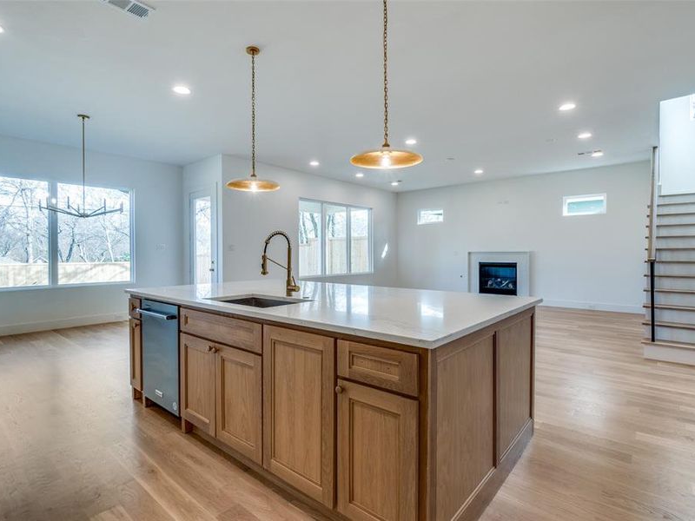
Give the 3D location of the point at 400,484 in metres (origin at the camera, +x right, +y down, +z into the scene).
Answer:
(0.20, 0.83, 1.32)

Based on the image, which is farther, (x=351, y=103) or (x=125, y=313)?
(x=125, y=313)

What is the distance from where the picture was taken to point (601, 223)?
6.92 meters

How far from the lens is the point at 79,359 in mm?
3927

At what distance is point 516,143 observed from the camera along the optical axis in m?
5.35

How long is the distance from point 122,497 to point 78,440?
82 cm

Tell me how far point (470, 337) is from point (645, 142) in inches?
230

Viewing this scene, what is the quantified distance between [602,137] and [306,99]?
4.27 metres

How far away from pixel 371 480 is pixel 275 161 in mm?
5728

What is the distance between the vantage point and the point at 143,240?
622cm

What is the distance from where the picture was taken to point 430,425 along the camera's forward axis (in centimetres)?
125

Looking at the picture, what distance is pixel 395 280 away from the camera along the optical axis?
32.4 feet

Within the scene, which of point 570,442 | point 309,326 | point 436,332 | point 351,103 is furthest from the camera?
point 351,103

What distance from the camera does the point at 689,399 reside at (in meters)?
2.93

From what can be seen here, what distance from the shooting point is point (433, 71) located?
124 inches

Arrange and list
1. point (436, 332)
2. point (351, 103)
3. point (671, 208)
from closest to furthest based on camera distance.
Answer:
point (436, 332) → point (351, 103) → point (671, 208)

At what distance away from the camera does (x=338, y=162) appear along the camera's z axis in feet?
21.0

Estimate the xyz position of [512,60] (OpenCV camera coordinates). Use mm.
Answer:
(1380, -1679, 2987)

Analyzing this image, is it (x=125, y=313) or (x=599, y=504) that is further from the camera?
(x=125, y=313)

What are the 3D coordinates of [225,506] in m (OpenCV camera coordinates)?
(-0.59, 1.18, 1.70)

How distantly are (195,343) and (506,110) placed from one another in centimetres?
400

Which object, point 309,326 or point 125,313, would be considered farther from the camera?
point 125,313

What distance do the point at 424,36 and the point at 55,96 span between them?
3.69 m
